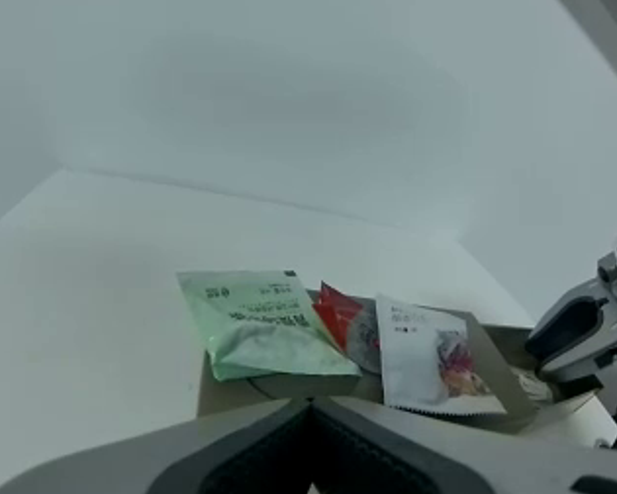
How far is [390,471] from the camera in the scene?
0.195 ft

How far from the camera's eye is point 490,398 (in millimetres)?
164

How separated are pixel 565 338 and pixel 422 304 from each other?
0.595ft

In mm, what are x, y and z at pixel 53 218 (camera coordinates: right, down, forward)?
(-300, -35, 285)

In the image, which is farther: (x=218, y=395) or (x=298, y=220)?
(x=298, y=220)

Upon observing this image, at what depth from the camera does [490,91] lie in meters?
0.462

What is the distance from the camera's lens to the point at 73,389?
0.521 ft

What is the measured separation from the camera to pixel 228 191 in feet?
1.560

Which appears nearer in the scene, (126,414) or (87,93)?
(126,414)

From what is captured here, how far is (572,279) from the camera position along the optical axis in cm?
69.4

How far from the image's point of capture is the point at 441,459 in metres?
0.056

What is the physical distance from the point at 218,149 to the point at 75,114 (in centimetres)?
22.5

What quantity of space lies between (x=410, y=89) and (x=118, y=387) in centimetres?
53.5

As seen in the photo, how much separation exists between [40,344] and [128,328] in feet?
0.233

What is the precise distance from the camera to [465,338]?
0.213m

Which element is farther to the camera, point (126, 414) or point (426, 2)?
point (426, 2)

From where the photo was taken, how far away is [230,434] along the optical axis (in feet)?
0.235

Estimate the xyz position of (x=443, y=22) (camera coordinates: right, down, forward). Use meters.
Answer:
(0.214, -0.359, 0.383)

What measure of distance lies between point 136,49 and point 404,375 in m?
0.481

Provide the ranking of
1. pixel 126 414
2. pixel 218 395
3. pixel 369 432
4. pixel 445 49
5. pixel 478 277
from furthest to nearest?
pixel 478 277
pixel 445 49
pixel 126 414
pixel 218 395
pixel 369 432

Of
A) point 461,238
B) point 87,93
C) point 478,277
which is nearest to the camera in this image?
point 87,93

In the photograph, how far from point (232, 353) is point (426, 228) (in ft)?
1.844

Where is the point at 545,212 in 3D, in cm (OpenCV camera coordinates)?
(64.2, -9.7, 67.6)
